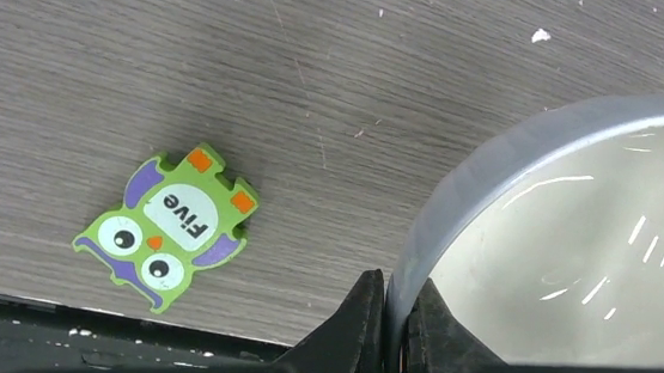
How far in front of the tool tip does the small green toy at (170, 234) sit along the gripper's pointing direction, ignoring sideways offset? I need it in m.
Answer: 0.059
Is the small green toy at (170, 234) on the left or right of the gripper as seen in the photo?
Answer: left
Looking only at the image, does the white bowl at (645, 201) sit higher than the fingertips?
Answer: yes
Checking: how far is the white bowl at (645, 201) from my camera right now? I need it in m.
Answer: 0.165
